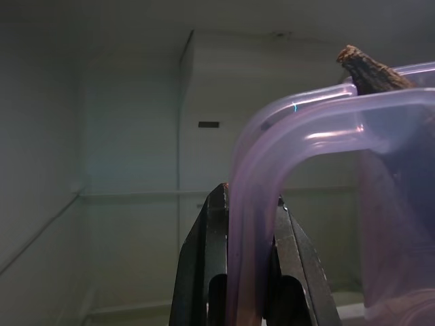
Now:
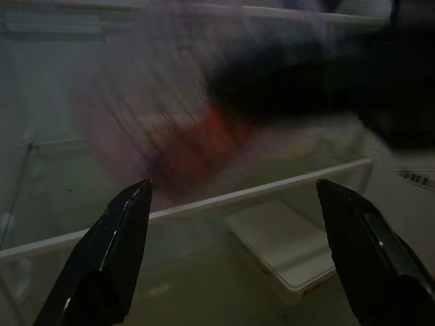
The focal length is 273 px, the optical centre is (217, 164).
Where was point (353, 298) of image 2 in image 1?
on the gripper
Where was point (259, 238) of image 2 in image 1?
out of view
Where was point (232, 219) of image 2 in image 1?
out of view
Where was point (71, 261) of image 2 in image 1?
on the gripper
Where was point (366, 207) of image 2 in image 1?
on the gripper
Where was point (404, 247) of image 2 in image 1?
on the gripper
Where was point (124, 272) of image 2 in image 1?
on the gripper
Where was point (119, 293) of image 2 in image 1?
on the gripper
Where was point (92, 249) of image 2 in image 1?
on the gripper
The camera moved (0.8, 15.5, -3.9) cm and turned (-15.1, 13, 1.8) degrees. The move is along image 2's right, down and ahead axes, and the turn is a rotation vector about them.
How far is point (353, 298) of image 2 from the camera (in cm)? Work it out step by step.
In image 1: it moves with the camera, so can't triangulate
Depth: about 8.0 cm
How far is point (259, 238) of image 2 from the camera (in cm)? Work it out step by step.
In image 1: out of view, so can't triangulate
Depth: about 49.4 cm
